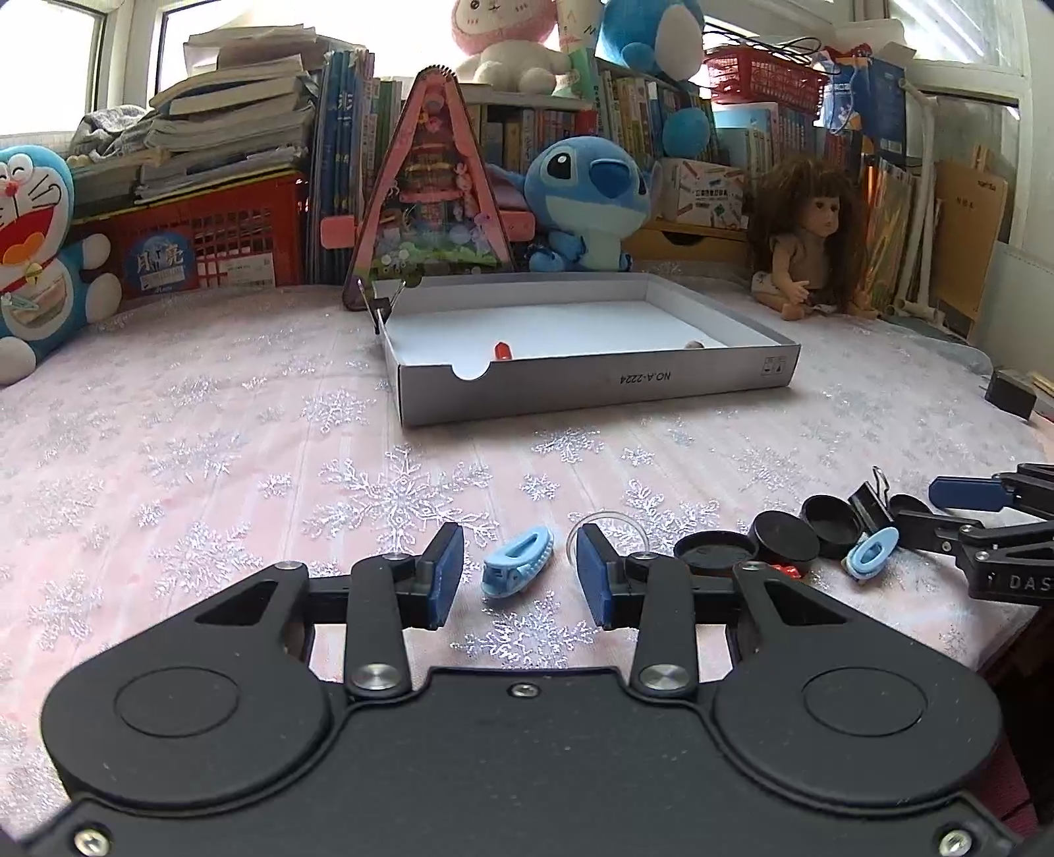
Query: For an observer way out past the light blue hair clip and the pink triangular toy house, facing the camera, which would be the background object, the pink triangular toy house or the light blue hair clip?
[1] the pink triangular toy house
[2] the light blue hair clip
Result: 2
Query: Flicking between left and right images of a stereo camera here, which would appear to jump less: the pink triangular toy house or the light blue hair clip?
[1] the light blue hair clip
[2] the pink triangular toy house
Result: 2
